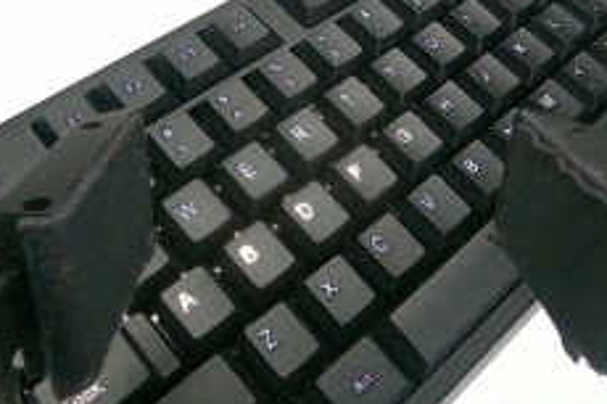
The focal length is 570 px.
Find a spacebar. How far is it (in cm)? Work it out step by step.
Location: (460, 297)
Opposite edges: (430, 277), (476, 323)
Apparent size = sqrt((476 - 430)^2 + (323 - 277)^2) = 65 px
Physical size: about 1.6 cm
Distance = focal length * physical size / apparent size = 570 * 1.6 / 65 = 14.0 cm
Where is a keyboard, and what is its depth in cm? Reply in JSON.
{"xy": [592, 3], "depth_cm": 20.0}
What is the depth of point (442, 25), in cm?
19.1
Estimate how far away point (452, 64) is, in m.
0.180
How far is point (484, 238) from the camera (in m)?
0.152
